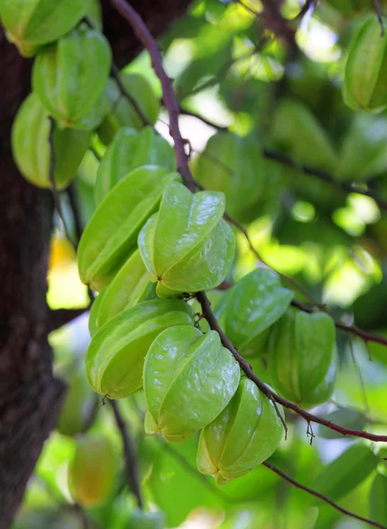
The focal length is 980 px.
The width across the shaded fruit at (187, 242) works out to 5.9 centimetres.
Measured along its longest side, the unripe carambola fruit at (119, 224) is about 9.0 centimetres.
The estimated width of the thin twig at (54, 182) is 0.3 centimetres.
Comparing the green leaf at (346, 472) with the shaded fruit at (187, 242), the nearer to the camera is the shaded fruit.
